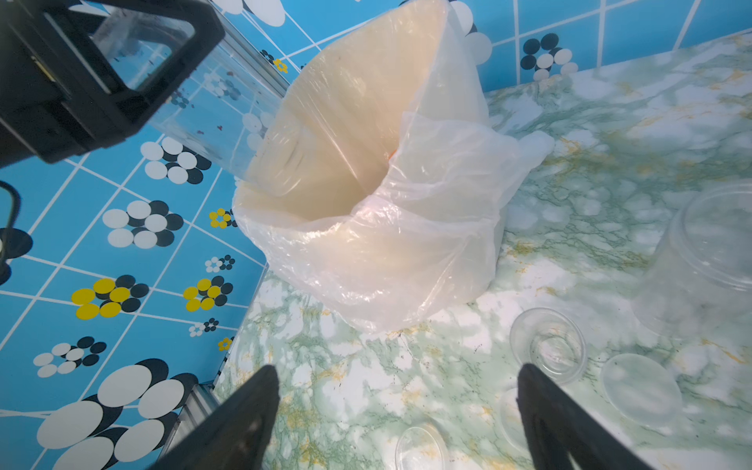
need to line the fingers up with the open small jar near (547, 344), which way, left or right?
right
What is the depth gap between the gripper fingertips and the open small jar near (547, 344), along the approach direction only? No need to be exact.
6 inches
